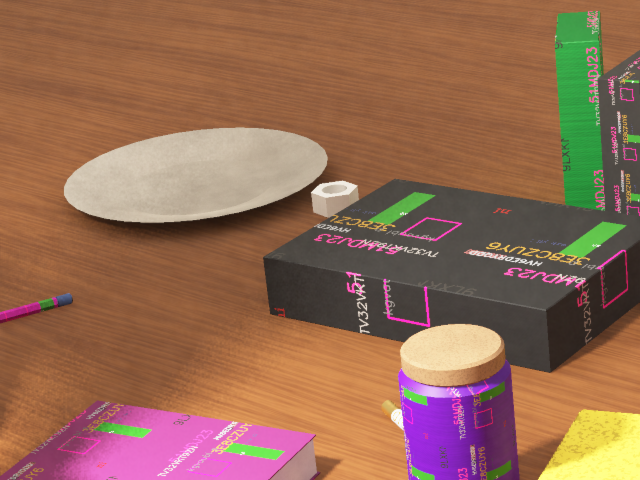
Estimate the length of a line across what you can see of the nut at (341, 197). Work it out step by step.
True size ≈ 4.4 cm
Edges: (312, 202), (358, 195)
Size in pixels = sqrt((358 - 312)^2 + (202 - 195)^2) = 47 px
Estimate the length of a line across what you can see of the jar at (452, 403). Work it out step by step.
True size ≈ 7.3 cm
Edges: (401, 408), (512, 399)
Size in pixels = sqrt((512 - 401)^2 + (408 - 399)^2) = 111 px
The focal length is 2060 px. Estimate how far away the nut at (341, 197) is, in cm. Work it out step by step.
Distance from the camera = focal length * true size / size in pixels = 2060 * 4.4 / 47 = 192.9 cm
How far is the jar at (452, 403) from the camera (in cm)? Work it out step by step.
Distance from the camera = focal length * true size / size in pixels = 2060 * 7.3 / 111 = 135.5 cm
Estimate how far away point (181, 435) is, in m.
1.48
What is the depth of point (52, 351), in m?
1.72
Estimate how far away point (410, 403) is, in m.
1.35
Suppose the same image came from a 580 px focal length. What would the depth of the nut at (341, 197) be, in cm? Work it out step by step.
Distance from the camera = focal length * true size / size in pixels = 580 * 4.4 / 47 = 54.3 cm
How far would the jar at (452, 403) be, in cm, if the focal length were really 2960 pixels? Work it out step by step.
Distance from the camera = focal length * true size / size in pixels = 2960 * 7.3 / 111 = 194.7 cm
